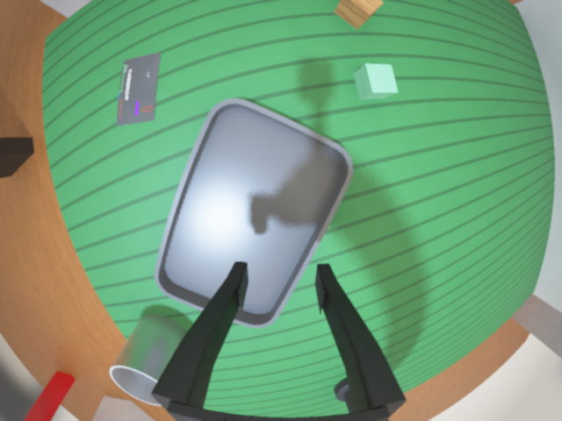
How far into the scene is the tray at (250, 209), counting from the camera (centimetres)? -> 23.6
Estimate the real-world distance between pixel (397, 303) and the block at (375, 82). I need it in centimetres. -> 30.5
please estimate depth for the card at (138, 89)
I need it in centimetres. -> 19.4
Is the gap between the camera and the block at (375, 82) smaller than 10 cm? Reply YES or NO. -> NO
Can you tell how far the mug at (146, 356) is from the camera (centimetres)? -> 18.7
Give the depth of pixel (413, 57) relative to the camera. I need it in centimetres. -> 21.2
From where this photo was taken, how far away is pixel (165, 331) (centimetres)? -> 23.8
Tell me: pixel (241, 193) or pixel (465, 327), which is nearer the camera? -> pixel (241, 193)
